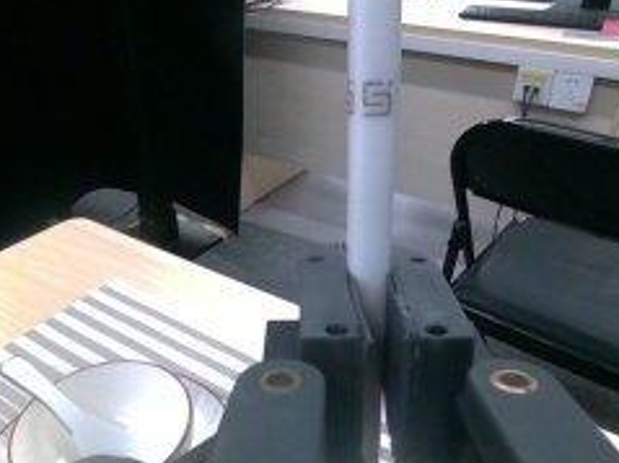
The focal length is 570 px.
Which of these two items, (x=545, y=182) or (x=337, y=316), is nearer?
(x=337, y=316)

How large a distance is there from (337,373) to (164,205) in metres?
1.837

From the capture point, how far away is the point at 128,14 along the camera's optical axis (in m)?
1.532

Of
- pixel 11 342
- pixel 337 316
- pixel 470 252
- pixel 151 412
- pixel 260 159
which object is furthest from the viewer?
pixel 260 159

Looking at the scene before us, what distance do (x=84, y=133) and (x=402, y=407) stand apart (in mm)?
1805

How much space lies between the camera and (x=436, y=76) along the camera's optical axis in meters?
1.497

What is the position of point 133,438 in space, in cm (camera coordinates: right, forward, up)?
(-12.4, 39.0, -14.6)

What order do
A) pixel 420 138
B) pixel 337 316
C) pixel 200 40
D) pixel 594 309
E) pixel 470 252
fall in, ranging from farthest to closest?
pixel 420 138, pixel 200 40, pixel 470 252, pixel 594 309, pixel 337 316

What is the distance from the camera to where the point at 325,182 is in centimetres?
236.8

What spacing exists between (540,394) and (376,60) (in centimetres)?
5.1

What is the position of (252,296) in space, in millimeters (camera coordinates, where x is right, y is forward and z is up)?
(-61, 604, -70)

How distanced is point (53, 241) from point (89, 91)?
1.117m

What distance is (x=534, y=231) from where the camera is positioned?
1168 millimetres

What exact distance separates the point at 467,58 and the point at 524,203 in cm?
67.7

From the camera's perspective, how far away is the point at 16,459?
0.340m

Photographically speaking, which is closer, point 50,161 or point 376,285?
point 376,285

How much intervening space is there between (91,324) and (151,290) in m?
0.075

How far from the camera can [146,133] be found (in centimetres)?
170.6

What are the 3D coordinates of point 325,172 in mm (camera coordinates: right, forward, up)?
(52, 1862, 195)

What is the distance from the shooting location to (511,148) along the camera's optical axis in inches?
31.58

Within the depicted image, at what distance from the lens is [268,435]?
6.0 centimetres

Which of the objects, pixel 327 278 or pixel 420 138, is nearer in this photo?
pixel 327 278

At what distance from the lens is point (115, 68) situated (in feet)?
5.591
